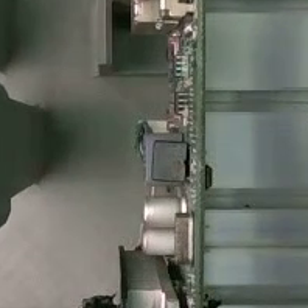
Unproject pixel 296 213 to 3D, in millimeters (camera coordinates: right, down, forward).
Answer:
(57, 24, 253)

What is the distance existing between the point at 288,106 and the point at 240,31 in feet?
0.118

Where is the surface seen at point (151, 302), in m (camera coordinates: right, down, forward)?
(-0.001, 0.031, 0.130)

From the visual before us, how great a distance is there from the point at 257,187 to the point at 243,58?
0.053 meters

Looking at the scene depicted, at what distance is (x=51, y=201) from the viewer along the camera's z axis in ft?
0.796

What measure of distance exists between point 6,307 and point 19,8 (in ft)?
0.392

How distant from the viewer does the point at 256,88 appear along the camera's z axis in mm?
250

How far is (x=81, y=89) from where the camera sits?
0.794 ft

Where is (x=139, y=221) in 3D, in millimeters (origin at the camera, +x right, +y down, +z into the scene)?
(-6, 27, 245)

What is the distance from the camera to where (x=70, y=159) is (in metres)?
0.243

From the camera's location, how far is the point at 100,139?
0.243 metres

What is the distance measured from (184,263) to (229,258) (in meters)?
0.119

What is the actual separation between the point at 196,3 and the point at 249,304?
0.163 meters

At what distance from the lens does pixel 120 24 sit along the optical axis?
224mm

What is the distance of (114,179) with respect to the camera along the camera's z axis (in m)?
0.244

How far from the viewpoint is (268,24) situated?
249mm

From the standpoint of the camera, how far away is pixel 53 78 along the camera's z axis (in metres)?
0.241
